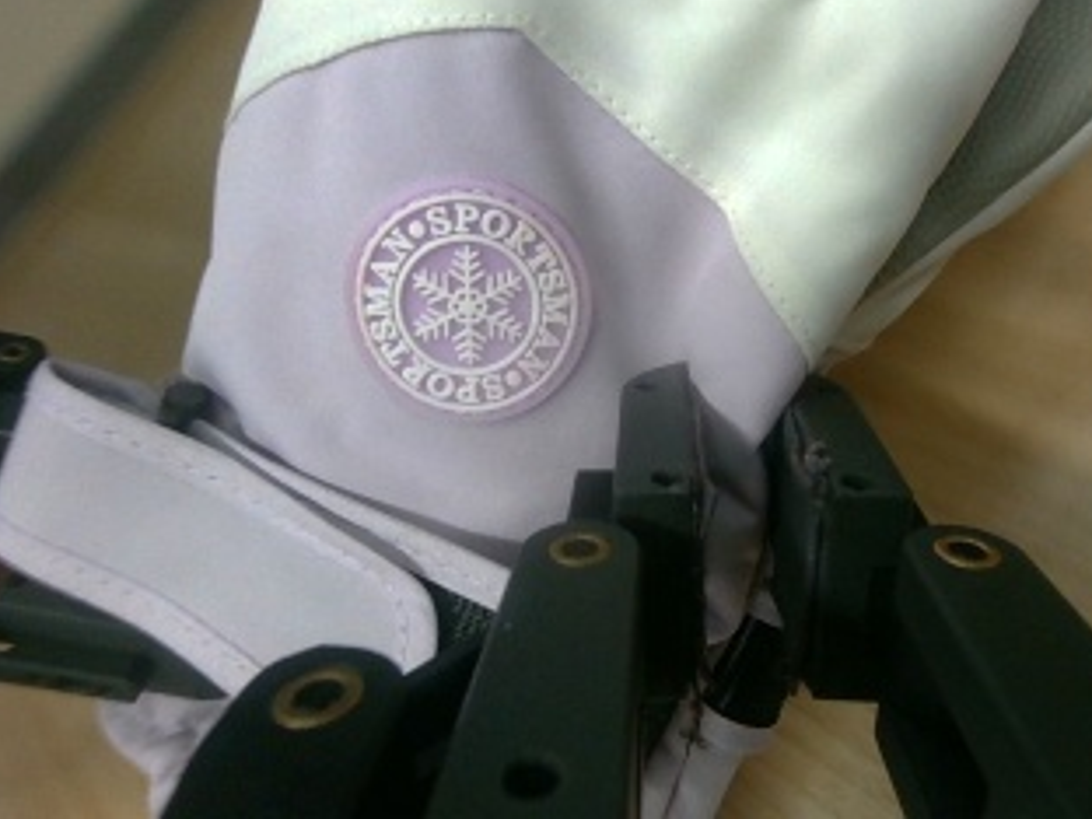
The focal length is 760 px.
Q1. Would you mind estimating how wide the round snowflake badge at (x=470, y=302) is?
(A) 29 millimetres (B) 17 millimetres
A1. (A) 29 millimetres

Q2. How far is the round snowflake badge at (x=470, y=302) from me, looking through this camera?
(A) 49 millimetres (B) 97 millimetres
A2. (B) 97 millimetres

